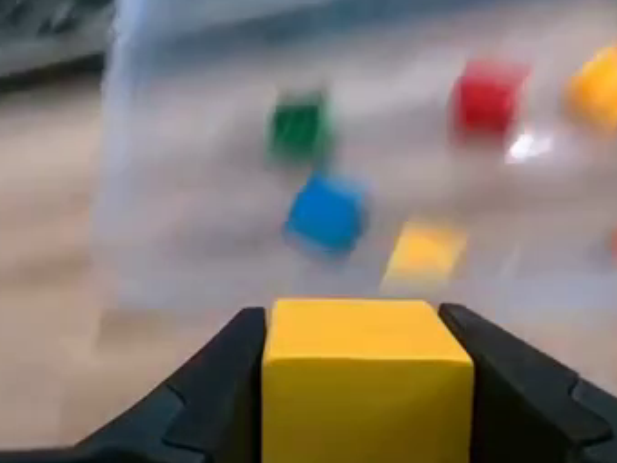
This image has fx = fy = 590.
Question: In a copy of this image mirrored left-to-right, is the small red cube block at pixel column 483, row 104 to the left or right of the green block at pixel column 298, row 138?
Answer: Left

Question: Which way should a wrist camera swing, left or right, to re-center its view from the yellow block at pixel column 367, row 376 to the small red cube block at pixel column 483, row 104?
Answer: Right

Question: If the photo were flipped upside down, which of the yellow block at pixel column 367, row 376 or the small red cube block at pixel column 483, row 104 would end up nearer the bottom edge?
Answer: The small red cube block

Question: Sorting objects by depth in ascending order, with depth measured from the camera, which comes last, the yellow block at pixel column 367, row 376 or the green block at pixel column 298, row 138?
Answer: The green block

